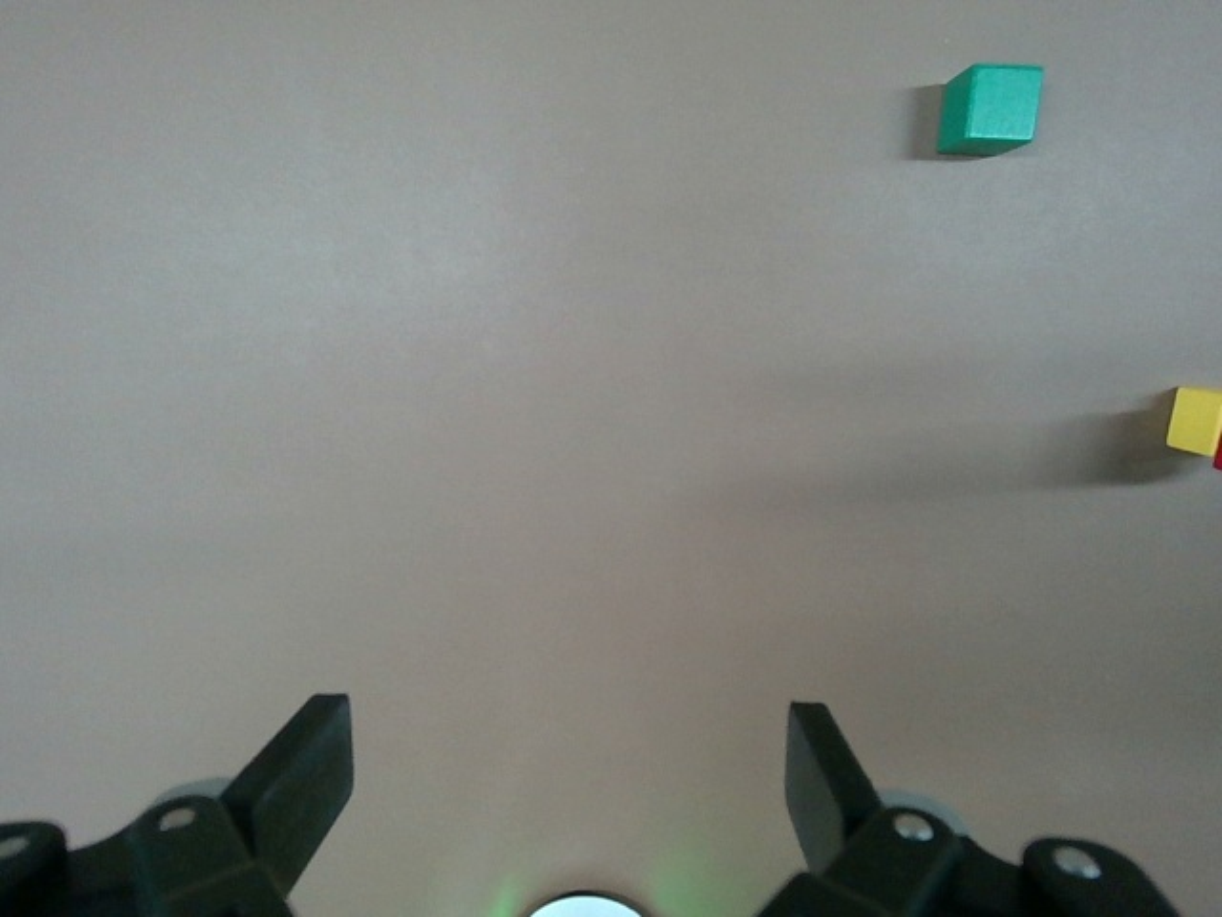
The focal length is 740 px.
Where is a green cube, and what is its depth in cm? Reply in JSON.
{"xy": [991, 109], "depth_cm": 51.4}
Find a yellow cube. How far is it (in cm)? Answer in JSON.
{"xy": [1194, 419], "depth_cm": 58.7}
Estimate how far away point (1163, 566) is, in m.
0.631
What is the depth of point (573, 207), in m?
0.575
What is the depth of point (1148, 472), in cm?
61.4
